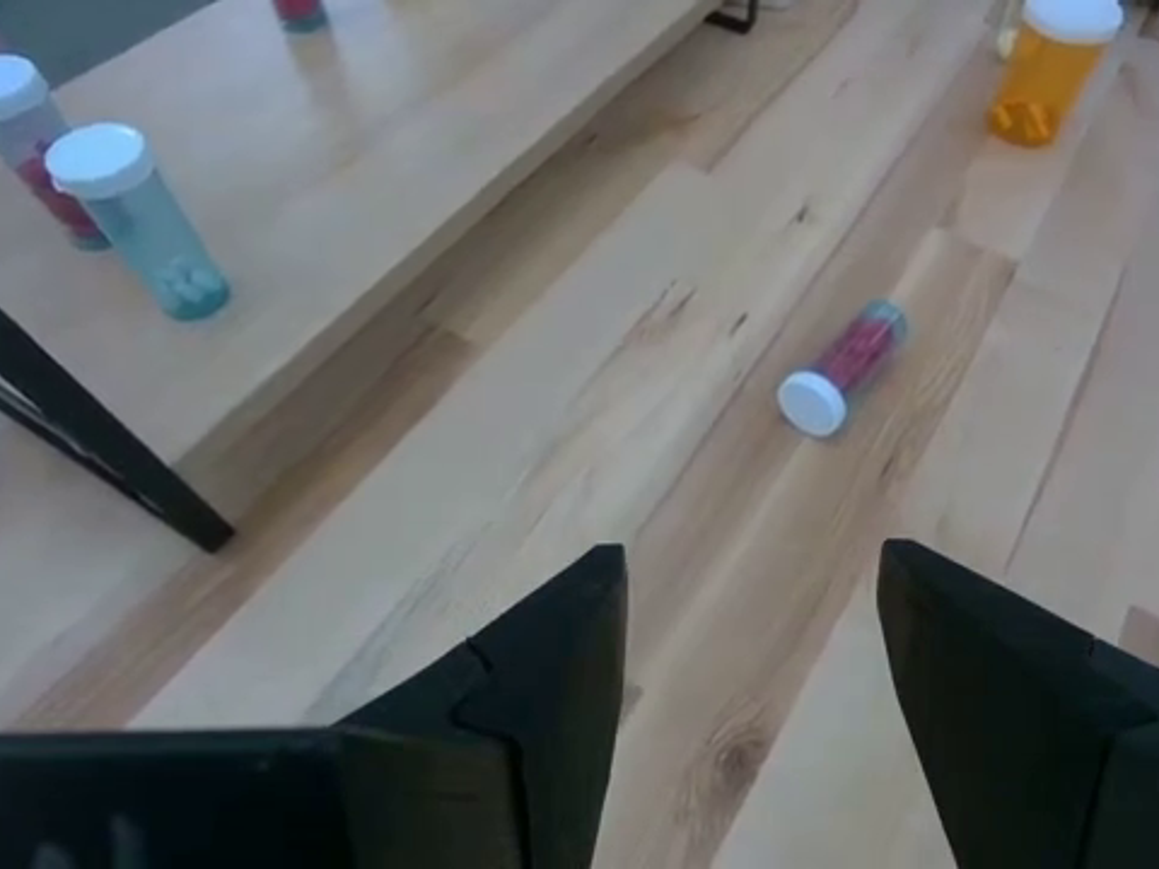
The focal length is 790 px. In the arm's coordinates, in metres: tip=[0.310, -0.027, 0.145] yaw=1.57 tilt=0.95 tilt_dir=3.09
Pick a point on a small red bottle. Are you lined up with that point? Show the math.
Small red bottle: at (843, 370)
Where the gripper would land if it went straight down: (676, 794)
Error right in the image ≈ 0.063 m
Error up in the image ≈ 0.152 m
Image right, in the arm's axes = (cos(yaw), sin(yaw)) = (cos(1.57), sin(1.57)) = (0.001, 1.000)
Image up, in the arm's axes = (-sin(yaw), cos(yaw)) = (-1.000, 0.001)
Move = error right * image right + error up * image up = 0.063 * (0.001, 1.000) + 0.152 * (-1.000, 0.001) = (-0.152, 0.063) m
New position = tip + move = (0.310, -0.027) + (-0.152, 0.063) = (0.158, 0.036) m
Length of the move = sqrt((-0.152)^2 + 0.063^2) = 0.165 m
Lined up (within 0.02 m)? 0.165 >= 0.02, so no
